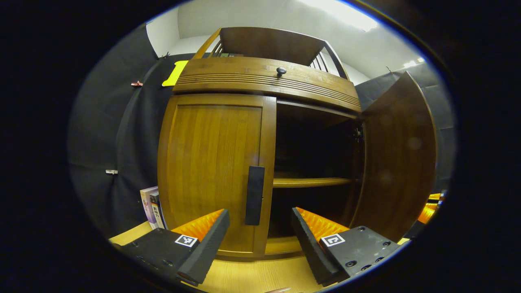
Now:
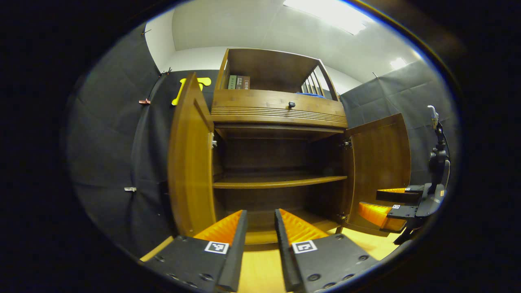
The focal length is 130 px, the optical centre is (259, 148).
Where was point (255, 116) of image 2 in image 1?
[229, 84]
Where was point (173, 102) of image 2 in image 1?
[164, 83]
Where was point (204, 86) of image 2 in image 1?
hidden
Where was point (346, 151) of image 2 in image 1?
[358, 145]
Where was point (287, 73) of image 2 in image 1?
[288, 53]
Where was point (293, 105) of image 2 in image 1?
[283, 72]
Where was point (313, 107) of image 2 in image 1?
[313, 79]
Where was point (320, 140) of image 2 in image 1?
[323, 129]
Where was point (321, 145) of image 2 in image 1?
[324, 137]
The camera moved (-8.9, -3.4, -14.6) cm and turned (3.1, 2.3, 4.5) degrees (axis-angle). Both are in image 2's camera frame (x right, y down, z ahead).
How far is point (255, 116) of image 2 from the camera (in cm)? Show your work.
Match in image 1: (229, 84)
Lens distortion: too large to triangulate
Depth ≈ 42.6 cm
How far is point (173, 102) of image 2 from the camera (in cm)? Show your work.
Match in image 1: (164, 83)
Lens distortion: too large to triangulate
Depth ≈ 80.1 cm
